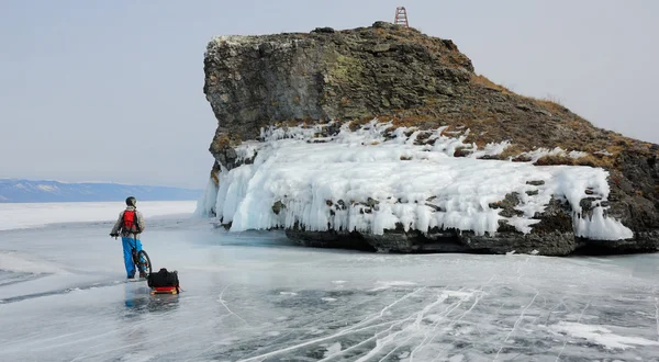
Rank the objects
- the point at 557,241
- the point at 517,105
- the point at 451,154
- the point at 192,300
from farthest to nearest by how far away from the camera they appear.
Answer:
the point at 517,105 → the point at 451,154 → the point at 557,241 → the point at 192,300

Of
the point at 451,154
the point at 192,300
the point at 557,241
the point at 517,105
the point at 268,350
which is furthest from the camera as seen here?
the point at 517,105

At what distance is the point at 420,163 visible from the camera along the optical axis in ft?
53.3

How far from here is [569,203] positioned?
45.2 feet

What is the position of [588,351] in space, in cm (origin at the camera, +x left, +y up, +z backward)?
(-272, -180, -545)

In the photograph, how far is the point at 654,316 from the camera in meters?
7.03

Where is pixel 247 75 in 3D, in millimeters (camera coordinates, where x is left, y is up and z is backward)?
(3693, 4784, -23359)

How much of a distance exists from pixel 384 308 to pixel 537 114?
15424 millimetres

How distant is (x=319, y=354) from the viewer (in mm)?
5426

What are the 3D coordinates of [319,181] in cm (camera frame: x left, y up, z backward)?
(31, -2, -1544)

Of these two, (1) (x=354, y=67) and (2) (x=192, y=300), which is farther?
(1) (x=354, y=67)

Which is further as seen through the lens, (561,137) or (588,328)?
(561,137)

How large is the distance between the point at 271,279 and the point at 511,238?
22.2 ft

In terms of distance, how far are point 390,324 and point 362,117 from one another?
15.5 metres

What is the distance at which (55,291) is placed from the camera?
30.8 feet

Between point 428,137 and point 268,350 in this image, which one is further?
point 428,137

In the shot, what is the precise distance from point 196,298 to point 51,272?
518 centimetres

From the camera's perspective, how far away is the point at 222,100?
23516 mm

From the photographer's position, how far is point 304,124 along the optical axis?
21.8 metres

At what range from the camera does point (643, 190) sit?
49.6ft

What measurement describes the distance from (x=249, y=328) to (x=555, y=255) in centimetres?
1011

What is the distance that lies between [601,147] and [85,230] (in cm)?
2267

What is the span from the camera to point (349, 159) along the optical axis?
58.1 ft
